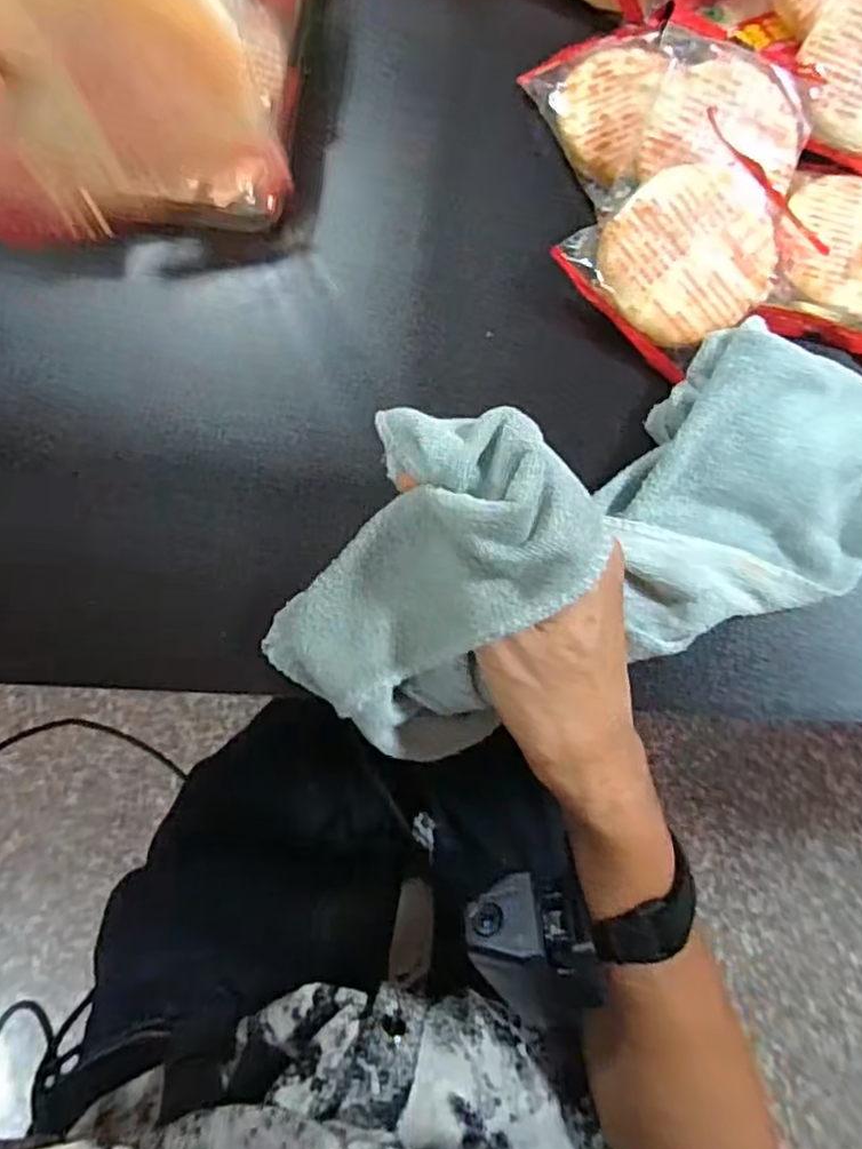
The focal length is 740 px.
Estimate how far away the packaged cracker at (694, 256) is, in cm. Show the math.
Endpoints: (618, 330), (783, 190)
Real size ≈ 10.2 cm
Size in the image = √((783 − 618)² + (330 − 190)²) = 216 px
Depth = focal length × real size / size in the image = 740 × 10.2 / 216 = 34.9 cm
